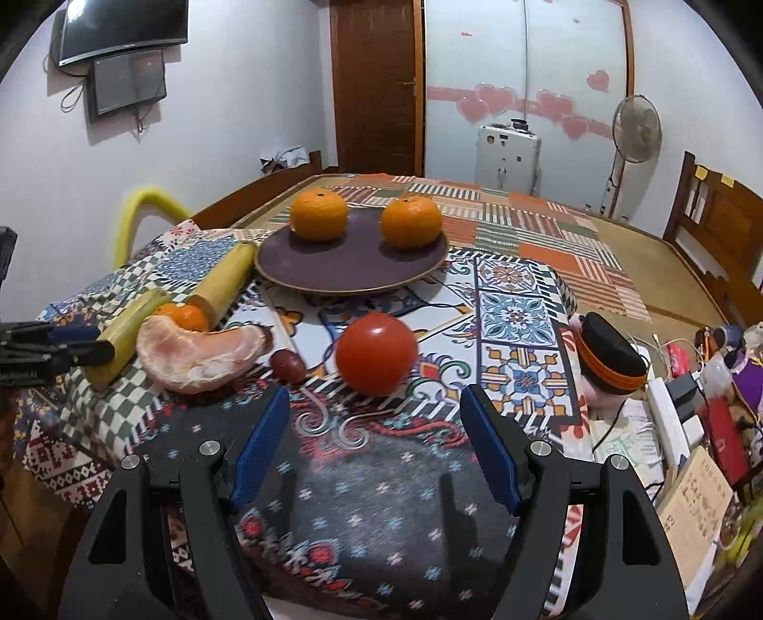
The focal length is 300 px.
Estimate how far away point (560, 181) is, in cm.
163.9
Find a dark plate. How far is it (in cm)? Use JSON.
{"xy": [353, 267], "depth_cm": 28.5}
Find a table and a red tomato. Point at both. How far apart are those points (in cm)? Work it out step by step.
Table: pixel (515, 305), depth ~ 24.5 cm
Red tomato: pixel (377, 353), depth ~ 15.7 cm
Offset in the image plane ~ 13.0 cm
Depth offset = 24.5 - 15.7 = 8.8 cm
Distance = sqrt(offset in the image plane**2 + depth offset**2) = sqrt(13.0**2 + 8.8**2) = 15.7 cm
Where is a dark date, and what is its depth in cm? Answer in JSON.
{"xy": [289, 366], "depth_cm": 18.0}
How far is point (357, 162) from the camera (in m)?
2.67
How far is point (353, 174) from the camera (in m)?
1.33
